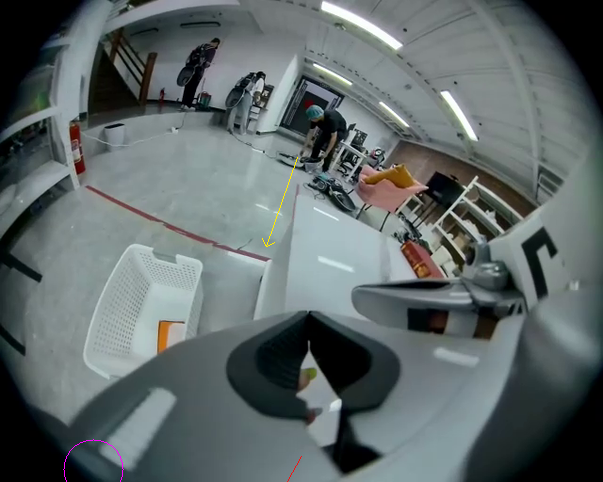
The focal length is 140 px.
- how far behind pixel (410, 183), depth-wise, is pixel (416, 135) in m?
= 2.18
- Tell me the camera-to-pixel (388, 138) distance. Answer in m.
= 4.23
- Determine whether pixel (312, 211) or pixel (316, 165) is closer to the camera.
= pixel (312, 211)
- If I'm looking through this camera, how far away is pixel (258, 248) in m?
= 0.76
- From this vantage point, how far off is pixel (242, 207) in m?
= 0.92
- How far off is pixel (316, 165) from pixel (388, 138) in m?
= 4.48
